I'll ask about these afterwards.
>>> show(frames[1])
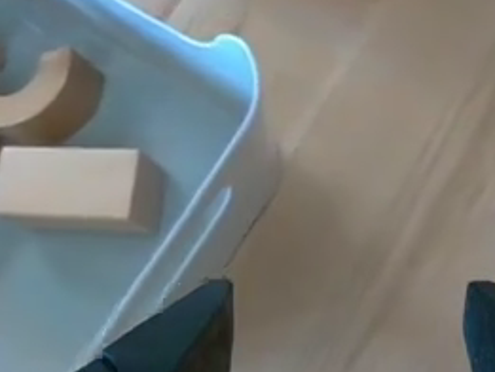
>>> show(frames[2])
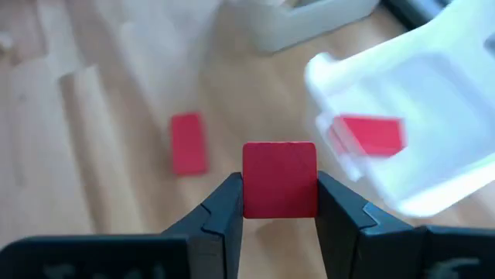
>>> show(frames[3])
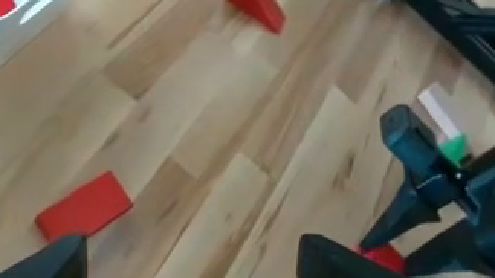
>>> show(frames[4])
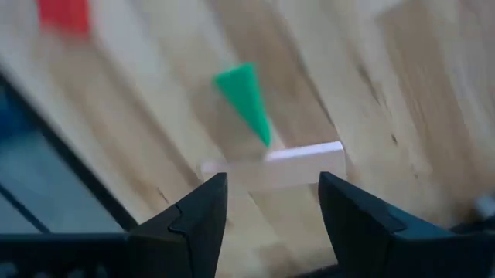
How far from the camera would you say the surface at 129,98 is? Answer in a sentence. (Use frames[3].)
The camera is separated from the surface at 129,98 by 38.4 centimetres.
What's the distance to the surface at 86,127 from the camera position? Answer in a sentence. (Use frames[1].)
The surface at 86,127 appears at a camera distance of 29.2 centimetres.
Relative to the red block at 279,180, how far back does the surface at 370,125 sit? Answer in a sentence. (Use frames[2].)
The additional distance from the camera to the surface at 370,125, beyond the red block at 279,180, is 13.5 centimetres.
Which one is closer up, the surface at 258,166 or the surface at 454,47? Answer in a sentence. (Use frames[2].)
Looking at the surface at 258,166 and the surface at 454,47, the camera sits closer to the surface at 258,166.
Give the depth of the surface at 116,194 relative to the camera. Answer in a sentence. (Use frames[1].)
The surface at 116,194 lies at roughly 24.8 centimetres from the camera.
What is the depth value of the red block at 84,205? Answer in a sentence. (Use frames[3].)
Looking through the camera, the red block at 84,205 is about 31.3 centimetres away.
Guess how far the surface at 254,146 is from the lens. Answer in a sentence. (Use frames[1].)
The surface at 254,146 sits 20.3 centimetres from the camera.
